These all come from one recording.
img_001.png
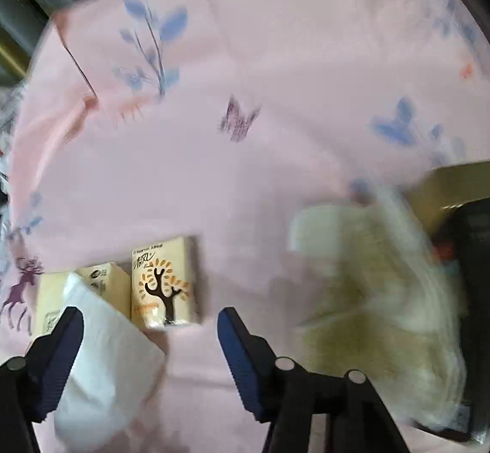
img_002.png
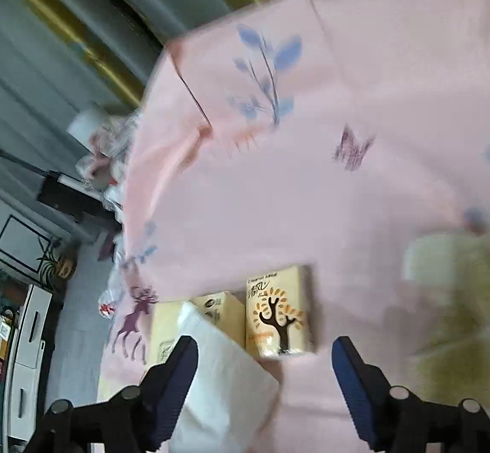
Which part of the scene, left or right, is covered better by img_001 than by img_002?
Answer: right
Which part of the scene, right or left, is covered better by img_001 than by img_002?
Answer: right
